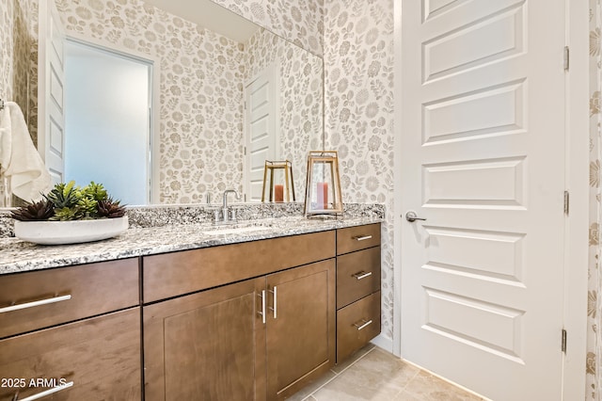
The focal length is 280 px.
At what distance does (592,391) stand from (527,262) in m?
0.55

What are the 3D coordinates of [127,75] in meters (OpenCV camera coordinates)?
(-0.87, -0.63, 1.41)

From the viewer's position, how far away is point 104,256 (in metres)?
0.81

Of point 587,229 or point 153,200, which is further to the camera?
point 153,200

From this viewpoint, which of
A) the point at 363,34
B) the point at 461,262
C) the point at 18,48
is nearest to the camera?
the point at 18,48

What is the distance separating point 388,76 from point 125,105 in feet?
5.12

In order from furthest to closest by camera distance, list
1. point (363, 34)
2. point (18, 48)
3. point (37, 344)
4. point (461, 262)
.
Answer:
point (363, 34) > point (461, 262) > point (18, 48) > point (37, 344)

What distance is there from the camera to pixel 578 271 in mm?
1178

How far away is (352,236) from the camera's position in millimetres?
1667

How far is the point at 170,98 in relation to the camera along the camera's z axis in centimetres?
155

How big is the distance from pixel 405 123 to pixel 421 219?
60 cm

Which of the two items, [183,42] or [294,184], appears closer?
[183,42]

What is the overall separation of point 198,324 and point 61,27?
143cm

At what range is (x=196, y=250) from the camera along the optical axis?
39.6 inches

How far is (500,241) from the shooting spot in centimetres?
139

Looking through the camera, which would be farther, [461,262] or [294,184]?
[294,184]

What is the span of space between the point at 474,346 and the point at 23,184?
222 centimetres

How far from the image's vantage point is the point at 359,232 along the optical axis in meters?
1.72

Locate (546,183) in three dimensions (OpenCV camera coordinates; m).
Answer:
(1.10, -0.08, 1.25)

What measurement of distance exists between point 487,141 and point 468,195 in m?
0.28

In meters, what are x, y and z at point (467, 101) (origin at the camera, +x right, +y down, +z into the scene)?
(0.89, -0.53, 1.48)

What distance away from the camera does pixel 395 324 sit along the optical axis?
1.82 m

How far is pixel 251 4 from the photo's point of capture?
1.90m
